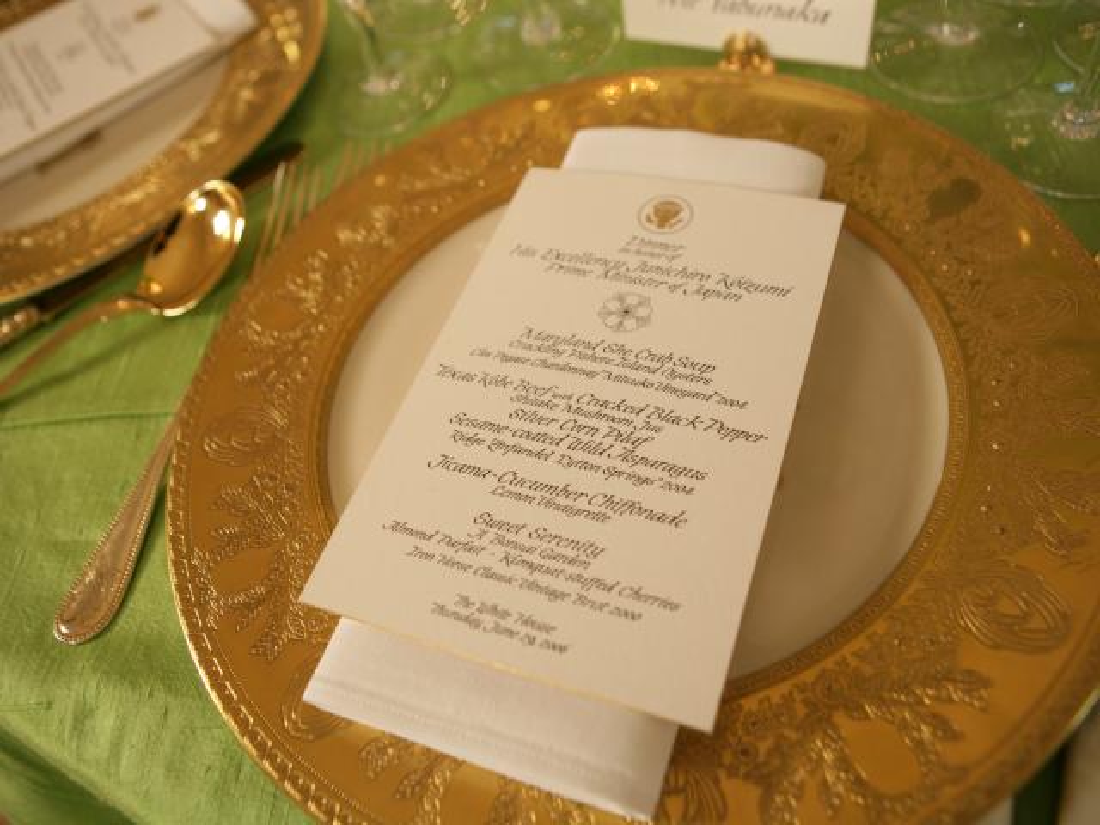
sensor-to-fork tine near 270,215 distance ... 438 millimeters
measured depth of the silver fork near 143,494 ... 376 millimeters
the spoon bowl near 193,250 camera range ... 426 millimeters
